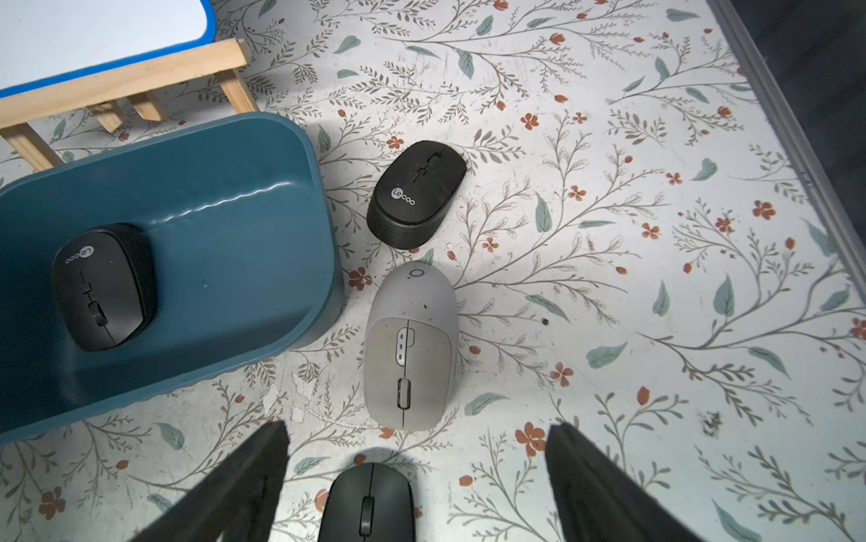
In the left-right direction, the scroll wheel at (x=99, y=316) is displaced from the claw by 23.6 centimeters left.
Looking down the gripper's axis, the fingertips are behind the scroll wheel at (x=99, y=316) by 11.7 centimeters.
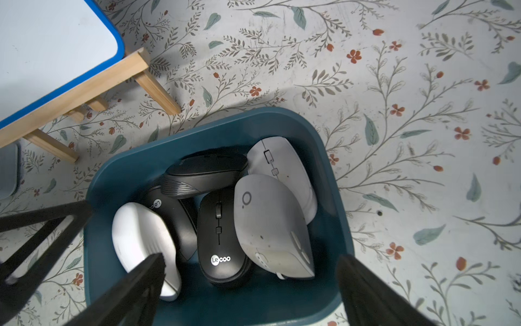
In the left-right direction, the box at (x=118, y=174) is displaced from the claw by 15.3 centimeters left.
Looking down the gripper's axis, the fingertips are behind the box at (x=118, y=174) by 11.3 centimeters.
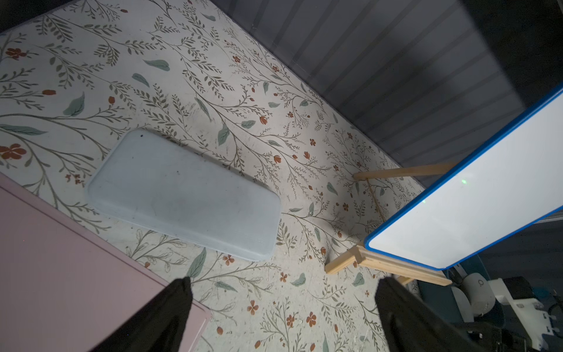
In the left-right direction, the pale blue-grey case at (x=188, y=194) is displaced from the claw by 10.3 centimeters left.
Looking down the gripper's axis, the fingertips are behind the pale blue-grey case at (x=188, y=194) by 12.5 centimeters.
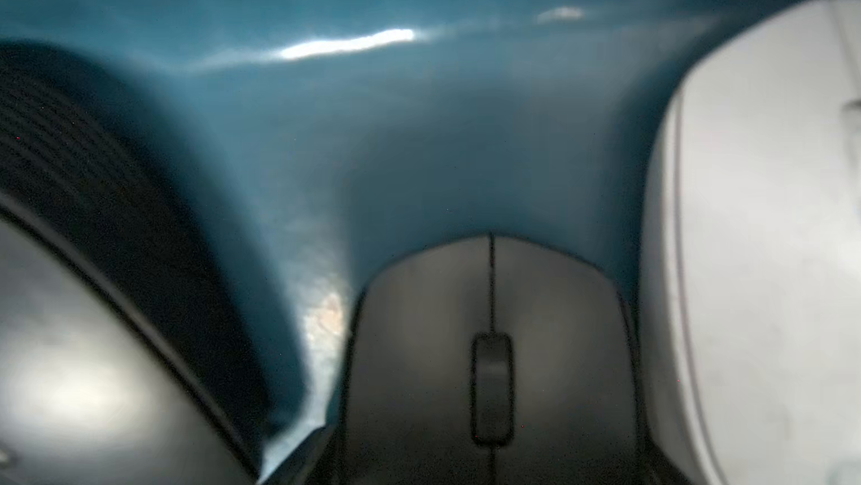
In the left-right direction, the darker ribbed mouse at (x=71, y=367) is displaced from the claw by 6.6 centimeters left.
